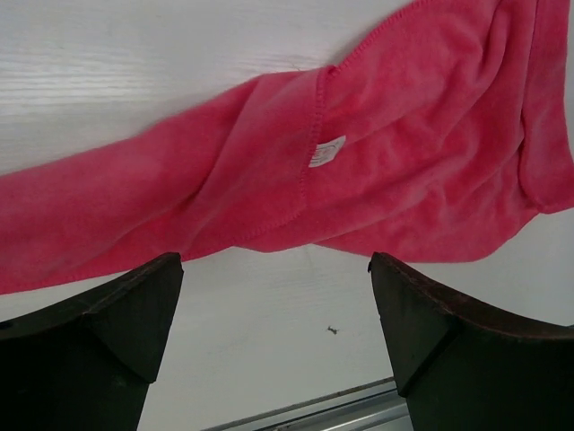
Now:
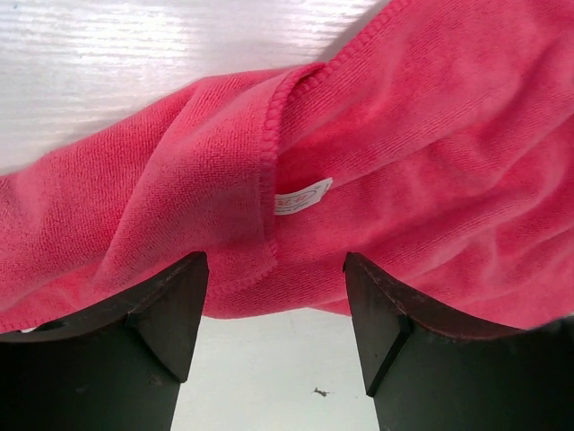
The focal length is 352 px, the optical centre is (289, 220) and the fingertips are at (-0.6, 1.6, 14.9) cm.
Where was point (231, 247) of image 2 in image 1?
[278, 191]
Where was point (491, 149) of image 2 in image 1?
[434, 125]
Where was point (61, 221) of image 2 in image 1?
[173, 164]
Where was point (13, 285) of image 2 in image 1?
[133, 215]
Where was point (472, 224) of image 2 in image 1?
[428, 179]
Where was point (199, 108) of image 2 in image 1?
[265, 90]
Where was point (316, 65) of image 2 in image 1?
[330, 67]
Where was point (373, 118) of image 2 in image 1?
[362, 104]
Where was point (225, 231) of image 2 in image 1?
[277, 177]
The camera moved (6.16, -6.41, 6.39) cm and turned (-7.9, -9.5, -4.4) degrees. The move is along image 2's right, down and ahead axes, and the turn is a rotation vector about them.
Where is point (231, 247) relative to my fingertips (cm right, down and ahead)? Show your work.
In image 1: (278, 191)
Lens distortion: small
Corrected for the turn = (278, 191) rotated by (7.9, 9.5, 4.4) degrees = (341, 142)
Parallax in x = 341 − 231 = 110 px
Pixels from centre = 341 − 289 = 52 px
Depth = (focal length × move right − pixels from centre × move ahead) / parallax = (352 × 6.16 − 52 × 6.39) / 110 = (2168.32 − 332.28) / 110 = 1836.04 / 110 = 16.7 cm
Right of the camera = (x − centre x) × depth / focal length = (231 − 289) × 16.7 / 352 = -2.8 cm
Down from the camera = (y − centre y) × depth / focal length = (247 − 220) × 16.7 / 352 = 1.3 cm
From the fingertips = (right, down, depth) − fingertips = (-2.8, 1.3, 16.7) − (-0.6, 1.6, 14.9) = (-2.2, -0.3, 1.8) cm
Between the fingers? maybe
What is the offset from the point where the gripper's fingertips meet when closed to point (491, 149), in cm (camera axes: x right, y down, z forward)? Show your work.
In image 1: (434, 125)
Lens distortion: small
Corrected for the turn = (434, 125) rotated by (7.9, 9.5, 4.4) degrees = (528, 74)
Parallax in y = 74 − 149 = -75 px
Pixels from centre = 74 − 220 = -146 px
Depth = (focal length × move down − pixels from centre × move ahead) / parallax = (352 × (-6.41) − (-146) × 6.39) / (-75) = (-2256.32 − (-932.94)) / (-75) = -1323.38 / (-75) = 17.6 cm
Right of the camera = (x − centre x) × depth / focal length = (491 − 289) × 17.6 / 352 = 10.1 cm
Down from the camera = (y − centre y) × depth / focal length = (149 − 220) × 17.6 / 352 = -3.6 cm
From the fingertips = (right, down, depth) − fingertips = (10.1, -3.6, 17.6) − (-0.6, 1.6, 14.9) = (10.7, -5.2, 2.7) cm
Between the fingers? no
